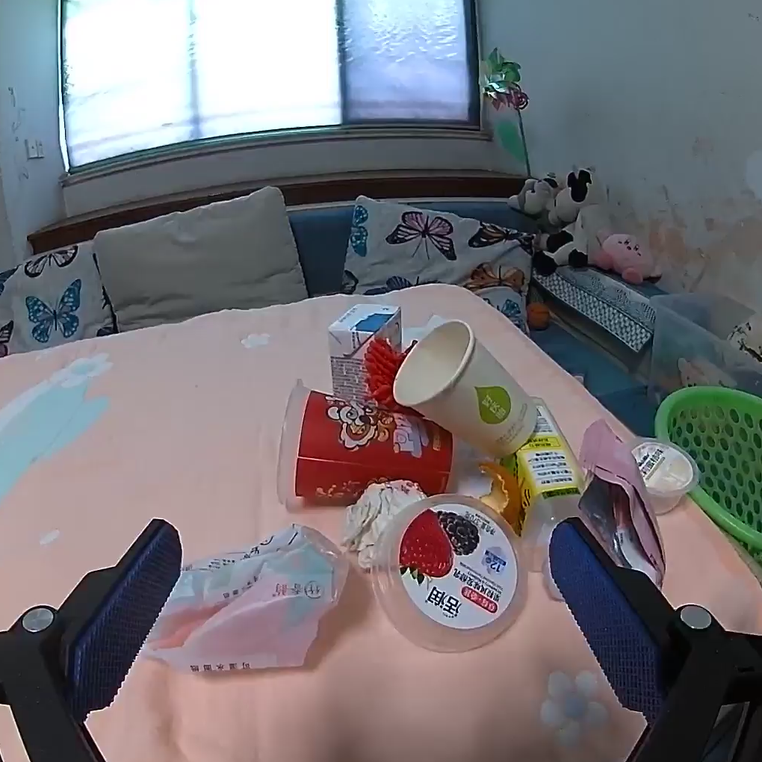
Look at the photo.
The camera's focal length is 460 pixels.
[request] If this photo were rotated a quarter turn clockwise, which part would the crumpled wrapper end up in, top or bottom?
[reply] top
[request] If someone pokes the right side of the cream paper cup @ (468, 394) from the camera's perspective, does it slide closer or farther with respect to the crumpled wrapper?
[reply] closer
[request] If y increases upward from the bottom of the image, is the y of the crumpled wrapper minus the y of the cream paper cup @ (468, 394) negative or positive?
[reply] negative
